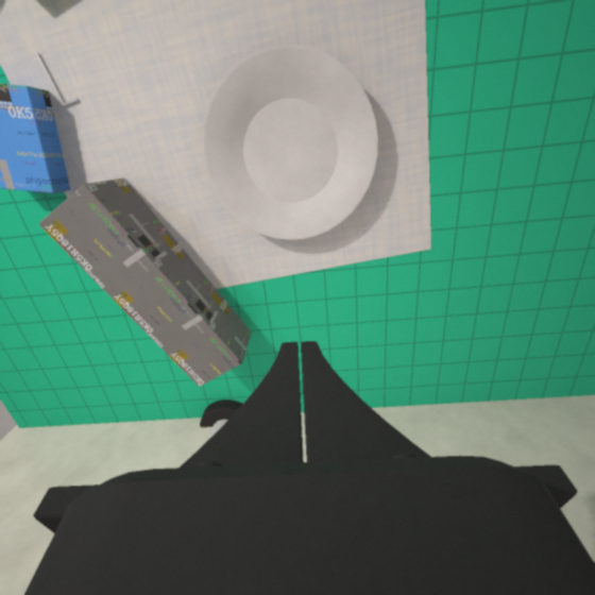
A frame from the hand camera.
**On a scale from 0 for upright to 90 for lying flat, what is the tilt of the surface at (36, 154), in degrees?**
About 90°.

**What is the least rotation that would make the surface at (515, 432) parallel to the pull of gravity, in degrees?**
About 0°.

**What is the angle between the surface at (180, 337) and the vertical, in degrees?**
About 90°.

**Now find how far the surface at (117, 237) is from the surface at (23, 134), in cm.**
About 14.4 cm.

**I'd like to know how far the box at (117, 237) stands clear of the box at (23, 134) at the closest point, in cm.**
About 2.5 cm.

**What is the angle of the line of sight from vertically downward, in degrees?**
About 25°.

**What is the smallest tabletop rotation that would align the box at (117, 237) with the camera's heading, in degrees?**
About 36°.

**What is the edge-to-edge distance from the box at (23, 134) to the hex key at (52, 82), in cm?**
About 0.8 cm.

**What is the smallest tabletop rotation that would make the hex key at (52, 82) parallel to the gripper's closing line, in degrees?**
About 75°.

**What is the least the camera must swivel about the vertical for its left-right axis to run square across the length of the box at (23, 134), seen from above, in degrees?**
About 2°.

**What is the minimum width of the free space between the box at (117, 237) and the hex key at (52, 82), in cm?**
About 8.1 cm.

